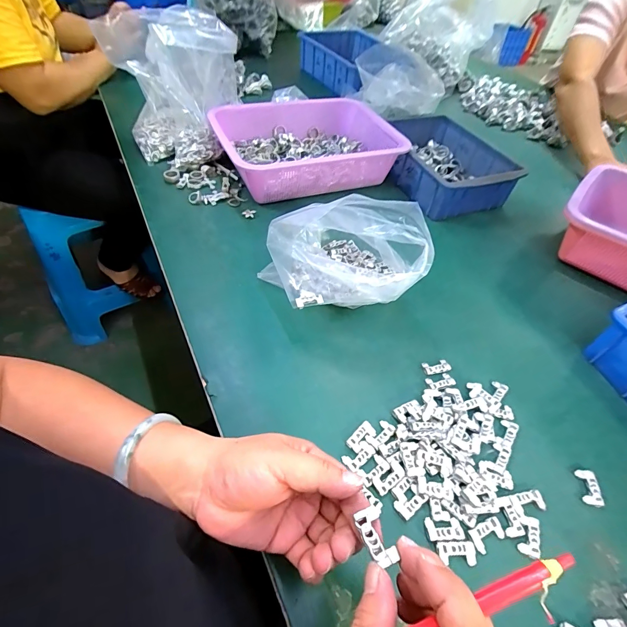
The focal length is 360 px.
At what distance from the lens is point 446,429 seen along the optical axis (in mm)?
344

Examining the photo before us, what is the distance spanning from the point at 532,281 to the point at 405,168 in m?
0.281

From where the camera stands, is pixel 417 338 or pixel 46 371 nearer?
pixel 46 371

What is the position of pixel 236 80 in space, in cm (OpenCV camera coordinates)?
(-17.3, -52.3, 79.9)

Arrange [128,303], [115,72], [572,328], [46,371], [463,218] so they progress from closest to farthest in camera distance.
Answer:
[46,371] → [572,328] → [463,218] → [115,72] → [128,303]

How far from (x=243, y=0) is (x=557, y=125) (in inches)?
36.05

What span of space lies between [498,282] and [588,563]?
1.079 ft

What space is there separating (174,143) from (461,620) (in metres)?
0.699

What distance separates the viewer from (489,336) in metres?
0.442

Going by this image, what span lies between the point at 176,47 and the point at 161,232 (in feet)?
0.891

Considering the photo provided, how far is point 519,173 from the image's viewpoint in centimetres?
58.2

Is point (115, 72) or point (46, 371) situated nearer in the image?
point (46, 371)

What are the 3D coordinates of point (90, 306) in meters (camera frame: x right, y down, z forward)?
(-0.701, -0.022, 1.118)

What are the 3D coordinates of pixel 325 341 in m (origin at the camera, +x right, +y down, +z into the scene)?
(0.014, 0.033, 0.417)

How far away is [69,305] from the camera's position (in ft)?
3.660

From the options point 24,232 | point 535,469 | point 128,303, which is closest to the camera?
point 535,469

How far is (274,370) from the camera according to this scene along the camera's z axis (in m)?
0.385

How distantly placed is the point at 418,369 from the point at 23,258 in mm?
1620

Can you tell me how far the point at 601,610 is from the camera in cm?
27.2

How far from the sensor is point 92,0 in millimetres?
1044

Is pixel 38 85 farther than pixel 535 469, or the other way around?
pixel 38 85

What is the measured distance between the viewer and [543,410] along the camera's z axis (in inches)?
14.97

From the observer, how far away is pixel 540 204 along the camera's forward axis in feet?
2.183
